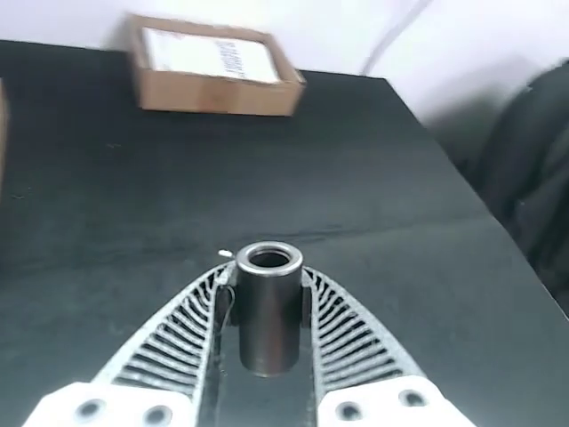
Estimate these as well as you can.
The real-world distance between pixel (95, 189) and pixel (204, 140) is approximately 14.1 cm.
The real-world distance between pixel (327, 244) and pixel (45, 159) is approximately 28.5 cm.
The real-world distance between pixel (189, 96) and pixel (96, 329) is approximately 29.4 cm.
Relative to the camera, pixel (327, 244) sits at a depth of 42.4 cm.
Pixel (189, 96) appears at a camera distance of 48.6 cm.
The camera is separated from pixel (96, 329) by 29.5 cm.
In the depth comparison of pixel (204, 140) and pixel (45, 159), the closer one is pixel (45, 159).
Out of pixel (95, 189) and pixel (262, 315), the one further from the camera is pixel (95, 189).
